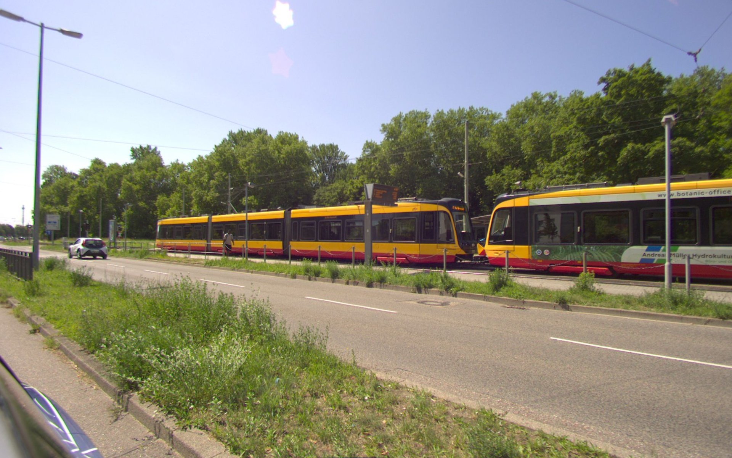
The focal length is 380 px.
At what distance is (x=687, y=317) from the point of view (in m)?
7.33

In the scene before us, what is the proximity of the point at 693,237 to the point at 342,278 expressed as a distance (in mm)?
13078

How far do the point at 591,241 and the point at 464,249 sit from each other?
5336mm

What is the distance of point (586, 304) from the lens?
8.58m

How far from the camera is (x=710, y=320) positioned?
7101 millimetres

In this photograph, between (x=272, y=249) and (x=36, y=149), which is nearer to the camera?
(x=36, y=149)

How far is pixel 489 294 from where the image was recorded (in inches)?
395

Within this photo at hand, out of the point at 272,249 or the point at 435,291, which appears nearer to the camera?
the point at 435,291

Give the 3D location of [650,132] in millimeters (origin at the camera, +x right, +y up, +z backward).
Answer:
(23050, 7318, -30147)

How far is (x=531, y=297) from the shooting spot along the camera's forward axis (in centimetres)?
946

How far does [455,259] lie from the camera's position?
1814 cm

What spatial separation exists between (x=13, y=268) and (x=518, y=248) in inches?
704

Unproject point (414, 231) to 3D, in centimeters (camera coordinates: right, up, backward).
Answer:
(314, -23, -2197)

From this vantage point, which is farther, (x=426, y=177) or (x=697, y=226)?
(x=426, y=177)

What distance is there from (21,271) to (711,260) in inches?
827

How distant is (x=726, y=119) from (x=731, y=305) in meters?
32.0

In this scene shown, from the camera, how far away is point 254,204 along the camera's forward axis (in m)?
77.2

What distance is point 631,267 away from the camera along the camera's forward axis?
13.2 m

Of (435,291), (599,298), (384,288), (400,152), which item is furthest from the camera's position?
(400,152)

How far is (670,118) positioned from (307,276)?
38.4 ft

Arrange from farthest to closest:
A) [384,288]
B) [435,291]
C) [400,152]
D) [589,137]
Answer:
[400,152] > [589,137] > [384,288] > [435,291]

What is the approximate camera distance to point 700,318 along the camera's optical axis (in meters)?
7.16

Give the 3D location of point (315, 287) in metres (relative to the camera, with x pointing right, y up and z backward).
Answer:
(-1.49, -1.92, -12.58)
